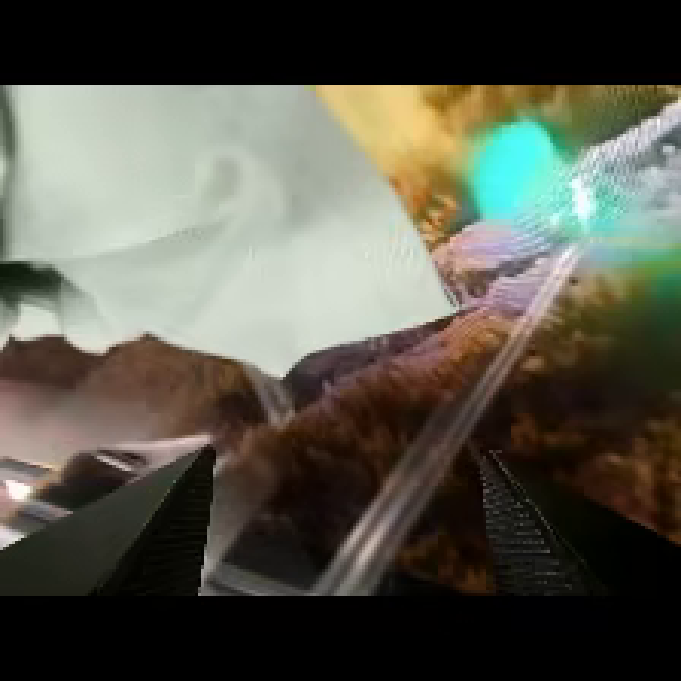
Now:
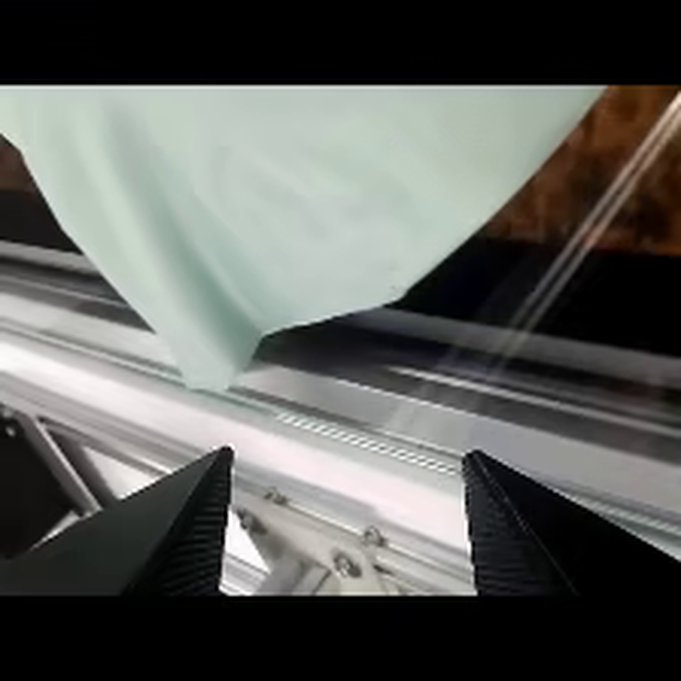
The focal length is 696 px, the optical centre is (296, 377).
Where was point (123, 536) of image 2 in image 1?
on the gripper
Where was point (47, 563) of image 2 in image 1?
on the gripper
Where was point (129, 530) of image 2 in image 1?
on the gripper
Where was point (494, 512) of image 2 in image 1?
on the gripper
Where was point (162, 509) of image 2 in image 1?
on the gripper
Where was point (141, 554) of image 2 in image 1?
on the gripper
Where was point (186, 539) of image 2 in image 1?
on the gripper
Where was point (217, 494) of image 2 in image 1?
on the gripper
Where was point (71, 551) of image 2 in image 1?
on the gripper
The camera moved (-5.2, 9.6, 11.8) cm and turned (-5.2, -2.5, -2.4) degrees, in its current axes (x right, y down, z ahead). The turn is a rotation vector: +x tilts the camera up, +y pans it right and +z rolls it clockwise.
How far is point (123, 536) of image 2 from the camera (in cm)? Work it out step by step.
In image 1: it moves with the camera, so can't triangulate
Depth ≈ 12.2 cm
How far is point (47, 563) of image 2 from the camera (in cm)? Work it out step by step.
In image 1: it moves with the camera, so can't triangulate
Depth ≈ 11.0 cm
